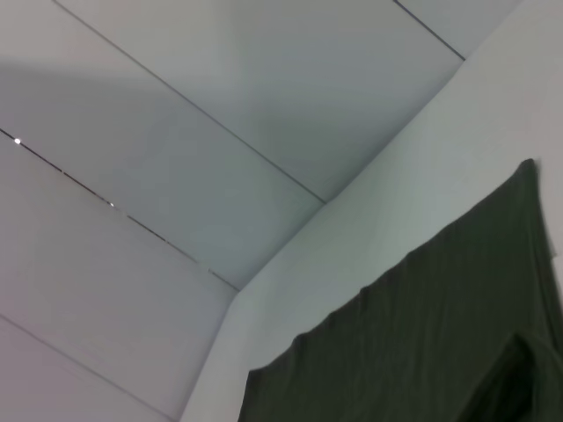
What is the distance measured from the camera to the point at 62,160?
4.172ft

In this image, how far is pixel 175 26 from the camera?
3.333 ft

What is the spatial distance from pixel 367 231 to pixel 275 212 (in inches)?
16.94

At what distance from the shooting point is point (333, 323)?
2.279 feet

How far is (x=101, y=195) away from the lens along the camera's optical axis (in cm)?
131.1

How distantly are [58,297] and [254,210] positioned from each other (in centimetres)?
45.0

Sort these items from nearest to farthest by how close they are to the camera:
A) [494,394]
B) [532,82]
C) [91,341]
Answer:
1. [494,394]
2. [532,82]
3. [91,341]

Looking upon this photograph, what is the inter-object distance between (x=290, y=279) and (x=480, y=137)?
47.7 cm

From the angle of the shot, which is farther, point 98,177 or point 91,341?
point 98,177

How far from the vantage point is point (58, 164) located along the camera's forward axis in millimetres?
1284

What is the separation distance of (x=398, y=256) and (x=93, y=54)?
2.570 ft

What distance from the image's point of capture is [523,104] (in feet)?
2.024

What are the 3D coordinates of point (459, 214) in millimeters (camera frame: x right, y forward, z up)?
(188, 581, -1)

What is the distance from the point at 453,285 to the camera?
0.500 m

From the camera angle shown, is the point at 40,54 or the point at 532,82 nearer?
the point at 532,82

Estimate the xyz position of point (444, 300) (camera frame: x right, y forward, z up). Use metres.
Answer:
(0.147, 0.498, -0.081)

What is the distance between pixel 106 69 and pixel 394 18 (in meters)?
0.586

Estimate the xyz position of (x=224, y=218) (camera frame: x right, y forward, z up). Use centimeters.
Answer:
(-14.6, 125.7, -1.3)

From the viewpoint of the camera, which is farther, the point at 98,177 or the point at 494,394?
the point at 98,177

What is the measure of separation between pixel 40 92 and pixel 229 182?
1.491 ft

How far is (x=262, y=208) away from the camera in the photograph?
1.213 metres

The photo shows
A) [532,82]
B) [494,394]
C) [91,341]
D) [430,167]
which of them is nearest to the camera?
[494,394]

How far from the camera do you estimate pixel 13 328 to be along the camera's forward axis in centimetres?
101.8
